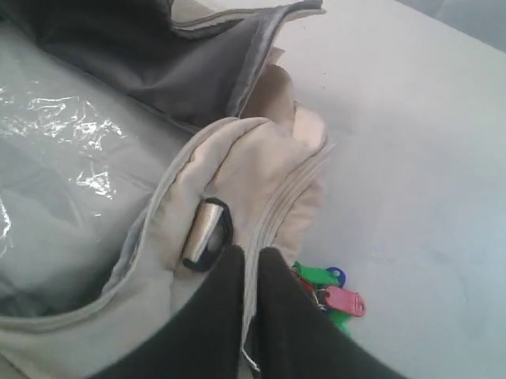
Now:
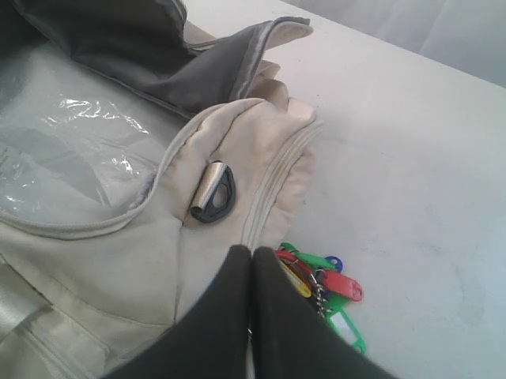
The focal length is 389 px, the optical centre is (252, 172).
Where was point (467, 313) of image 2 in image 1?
[470, 325]
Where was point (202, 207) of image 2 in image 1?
[196, 260]
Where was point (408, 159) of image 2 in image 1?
[419, 151]
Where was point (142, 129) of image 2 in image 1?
[127, 137]
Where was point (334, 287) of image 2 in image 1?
[336, 303]
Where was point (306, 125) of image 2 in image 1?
[314, 154]
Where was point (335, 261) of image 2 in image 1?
[338, 273]
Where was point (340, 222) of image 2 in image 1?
[343, 227]
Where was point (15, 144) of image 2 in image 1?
out of view
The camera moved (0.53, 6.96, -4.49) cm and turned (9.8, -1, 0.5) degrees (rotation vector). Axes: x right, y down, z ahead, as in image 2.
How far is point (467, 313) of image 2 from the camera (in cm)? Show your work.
Match in image 1: (470, 325)
Lens distortion: small
With the camera's turn undone = (470, 325) rotated by (-9.8, 1, -0.5) degrees = (501, 408)
Parallax in y = 408 - 313 = 95 px
Pixels from centre = 408 - 172 = 236 px
Depth = (focal length × move down - pixels from centre × move ahead) / parallax = (389 × 6.96 - 236 × (-4.49)) / 95 = (2707.44 - (-1059.64)) / 95 = 3767.08 / 95 = 39.7 cm
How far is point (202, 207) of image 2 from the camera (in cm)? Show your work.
Match in image 1: (196, 260)
Lens distortion: small
With the camera's turn undone = (196, 260) rotated by (-9.8, 1, -0.5) degrees = (201, 334)
Parallax in y = 334 - 207 = 127 px
Pixels from centre = 334 - 172 = 162 px
Depth = (focal length × move down - pixels from centre × move ahead) / parallax = (389 × 6.96 - 162 × (-4.49)) / 127 = (2707.44 - (-727.38)) / 127 = 3434.82 / 127 = 27.0 cm
